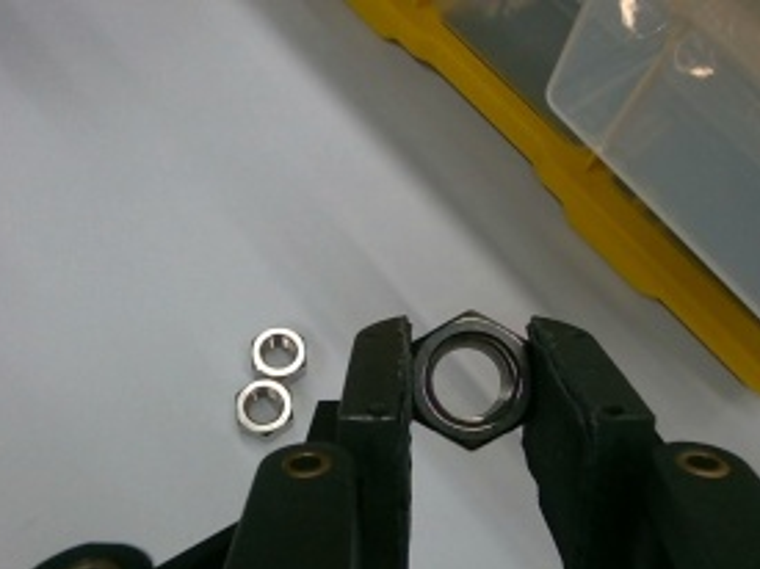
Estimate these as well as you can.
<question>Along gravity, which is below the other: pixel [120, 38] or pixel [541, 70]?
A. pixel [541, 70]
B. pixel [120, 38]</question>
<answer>B</answer>
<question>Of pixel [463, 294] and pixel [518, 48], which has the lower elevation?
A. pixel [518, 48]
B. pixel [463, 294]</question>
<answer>B</answer>
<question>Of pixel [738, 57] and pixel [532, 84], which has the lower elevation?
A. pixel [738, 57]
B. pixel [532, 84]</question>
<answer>B</answer>
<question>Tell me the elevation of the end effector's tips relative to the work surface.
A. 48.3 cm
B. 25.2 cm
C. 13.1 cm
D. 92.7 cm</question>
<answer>C</answer>
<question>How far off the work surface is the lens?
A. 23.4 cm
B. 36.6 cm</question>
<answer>A</answer>
